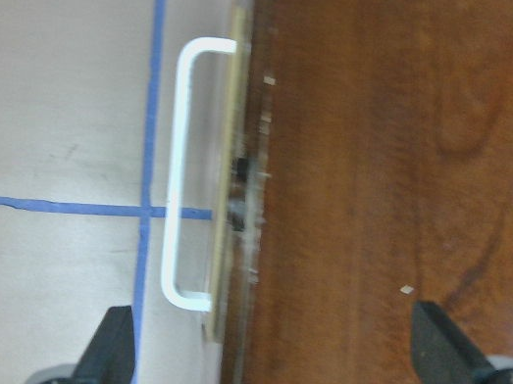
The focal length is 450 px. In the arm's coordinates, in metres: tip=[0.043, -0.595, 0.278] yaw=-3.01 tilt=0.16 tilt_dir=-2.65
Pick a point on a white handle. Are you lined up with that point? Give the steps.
White handle: at (186, 300)
Going straight down, the gripper lands at: (237, 253)
Error right in the picture ≈ -0.025 m
Error up in the picture ≈ -0.053 m
Picture right, in the arm's axes = (cos(yaw), sin(yaw)) = (cos(-3.01), sin(-3.01)) = (-0.991, -0.131)
Picture up, in the arm's axes = (-sin(yaw), cos(yaw)) = (0.131, -0.991)
Move = error right × picture right + error up × picture up = -0.025 × (-0.991, -0.131) + (-0.053) × (0.131, -0.991) = (0.018, 0.056) m
Target = tip + move = (0.043, -0.595) + (0.018, 0.056) = (0.061, -0.539) m
Distance to move = √(0.018² + 0.056²) = 0.059 m
Lined up (within 0.02 m)? 0.059 ≥ 0.02, so no
